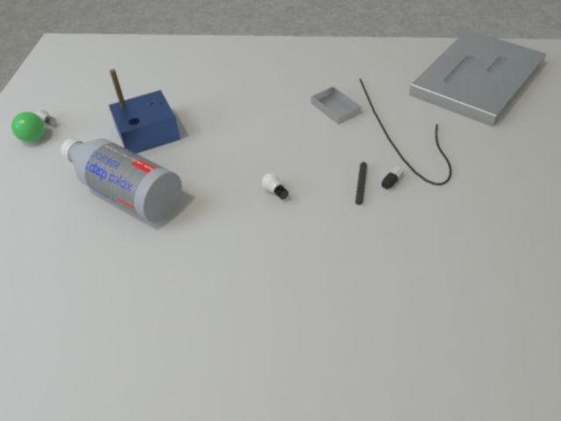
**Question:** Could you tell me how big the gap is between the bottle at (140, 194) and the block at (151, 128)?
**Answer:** 0.8 inches

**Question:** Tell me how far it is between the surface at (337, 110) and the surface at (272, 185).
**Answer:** 7.6 inches

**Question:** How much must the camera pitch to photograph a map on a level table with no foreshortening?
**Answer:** 43°

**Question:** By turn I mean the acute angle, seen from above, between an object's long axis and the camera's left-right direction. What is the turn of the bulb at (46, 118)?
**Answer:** 33°

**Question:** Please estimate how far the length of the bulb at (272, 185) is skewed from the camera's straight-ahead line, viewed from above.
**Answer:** 34°

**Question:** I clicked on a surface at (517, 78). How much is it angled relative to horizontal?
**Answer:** 0°

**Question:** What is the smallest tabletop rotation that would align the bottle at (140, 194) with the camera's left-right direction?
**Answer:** 35°

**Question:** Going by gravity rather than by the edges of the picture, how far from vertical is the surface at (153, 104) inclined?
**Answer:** 90°

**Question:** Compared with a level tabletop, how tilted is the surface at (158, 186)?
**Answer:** 90°

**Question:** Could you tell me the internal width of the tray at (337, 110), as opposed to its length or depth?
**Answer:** 1.5 inches

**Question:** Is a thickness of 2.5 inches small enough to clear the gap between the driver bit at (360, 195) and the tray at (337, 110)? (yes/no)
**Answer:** Yes

